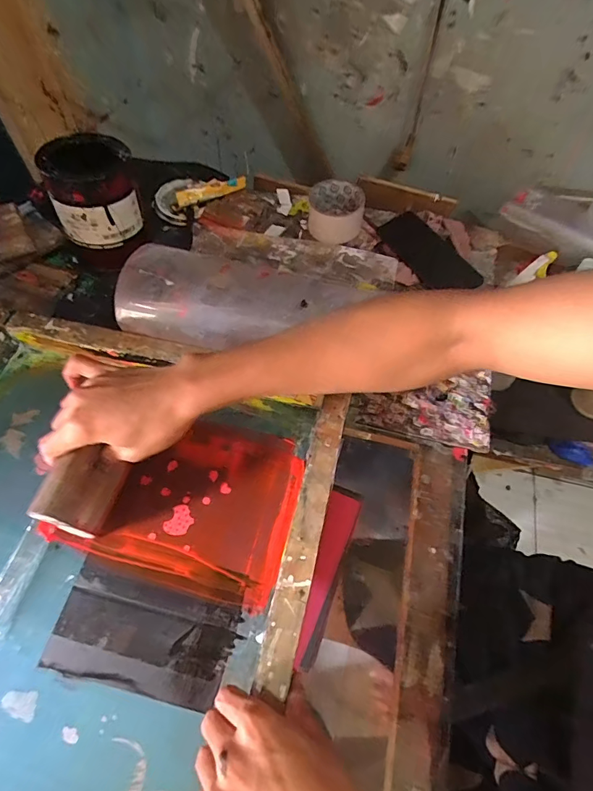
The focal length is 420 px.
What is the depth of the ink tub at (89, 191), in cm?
54.2
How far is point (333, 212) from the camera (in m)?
0.59
